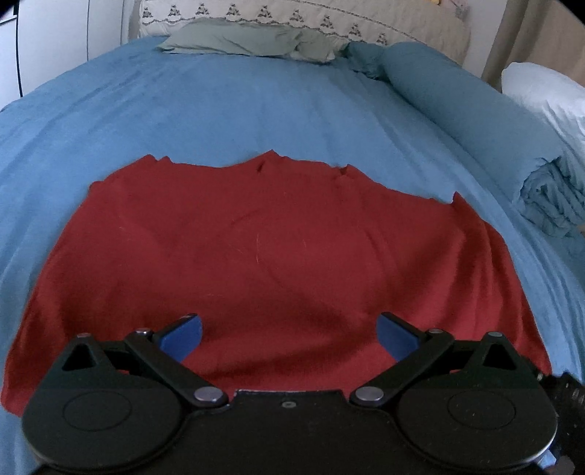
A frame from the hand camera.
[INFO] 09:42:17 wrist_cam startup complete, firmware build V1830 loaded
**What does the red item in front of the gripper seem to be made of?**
It seems to be made of soft fabric.

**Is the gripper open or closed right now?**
The gripper is open, with a wide gap between its two fingers.

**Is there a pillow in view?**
Yes, there is.

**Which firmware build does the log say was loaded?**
V1830

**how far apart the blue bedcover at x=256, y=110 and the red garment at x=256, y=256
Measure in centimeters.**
Somewhere around 31.6 centimetres.

